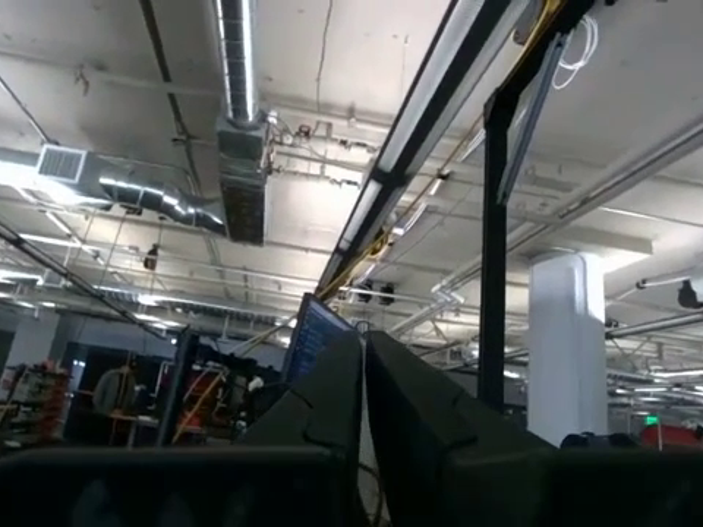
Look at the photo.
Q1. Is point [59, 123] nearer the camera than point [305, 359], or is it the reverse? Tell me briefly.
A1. Point [305, 359] is nearer.

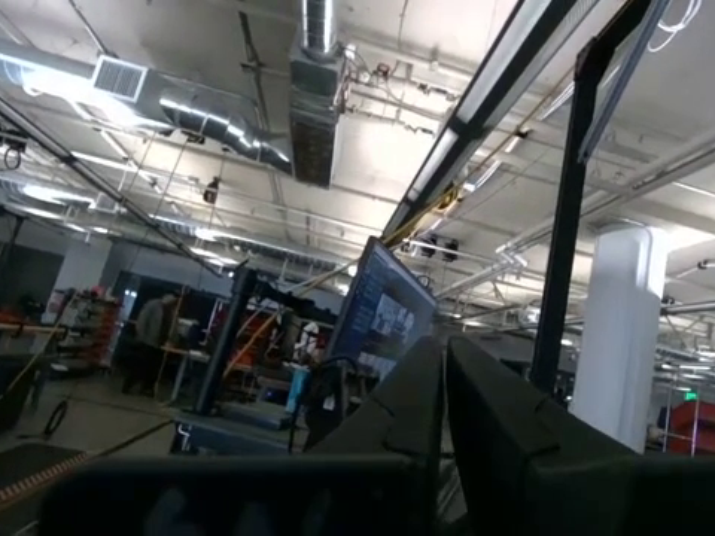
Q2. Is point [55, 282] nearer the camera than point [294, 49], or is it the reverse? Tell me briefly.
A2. Point [294, 49] is nearer.

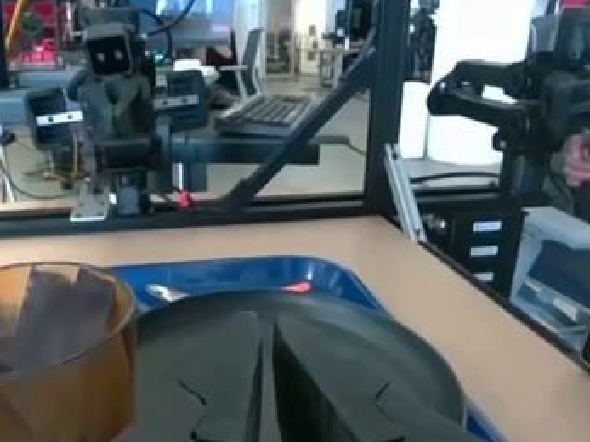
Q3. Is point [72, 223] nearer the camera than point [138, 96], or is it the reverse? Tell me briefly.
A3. Point [138, 96] is nearer.

